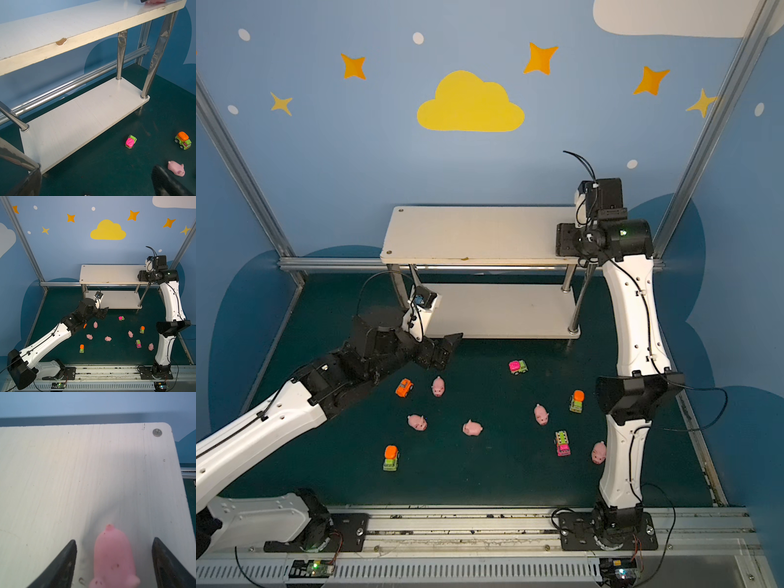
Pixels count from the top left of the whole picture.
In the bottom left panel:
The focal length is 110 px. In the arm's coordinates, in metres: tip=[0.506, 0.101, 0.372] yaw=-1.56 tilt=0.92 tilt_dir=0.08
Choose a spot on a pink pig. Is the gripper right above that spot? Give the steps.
Pink pig: pixel (115, 554)
Spot straight below the gripper: (110, 544)
Error right in the image ≈ 0.005 m
Error up in the image ≈ -0.005 m
Image right, in the arm's axes = (cos(yaw), sin(yaw)) = (cos(-1.56), sin(-1.56)) = (0.011, -1.000)
Image up, in the arm's axes = (-sin(yaw), cos(yaw)) = (1.000, 0.011)
Move = error right × image right + error up × image up = 0.005 × (0.011, -1.000) + (-0.005) × (1.000, 0.011) = (-0.005, -0.005) m
Target = tip + move = (0.506, 0.101) + (-0.005, -0.005) = (0.501, 0.096) m
Distance to move = √((-0.005)² + (-0.005)²) = 0.007 m
Lined up (within 0.02 m)? 0.007 < 0.02, so yes
